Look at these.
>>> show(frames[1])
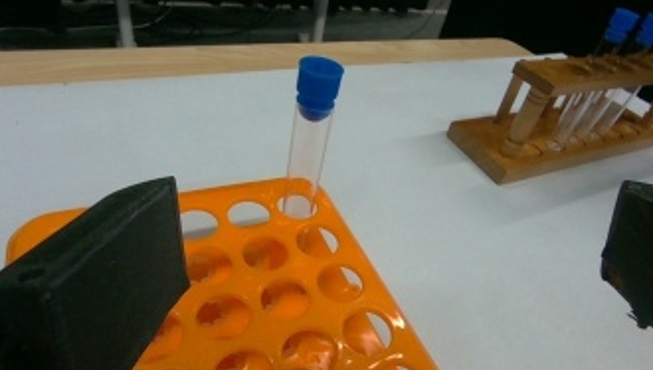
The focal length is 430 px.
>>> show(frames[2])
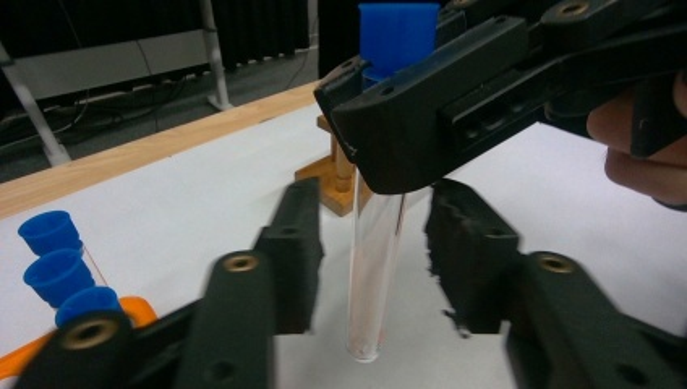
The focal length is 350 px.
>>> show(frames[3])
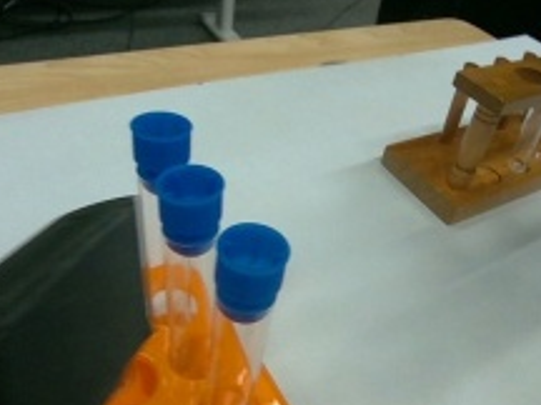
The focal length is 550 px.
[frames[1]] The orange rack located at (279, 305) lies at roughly 167 millimeters from the camera.
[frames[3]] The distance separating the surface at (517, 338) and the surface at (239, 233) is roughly 195 millimeters.
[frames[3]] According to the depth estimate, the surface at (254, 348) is 139 millimeters from the camera.
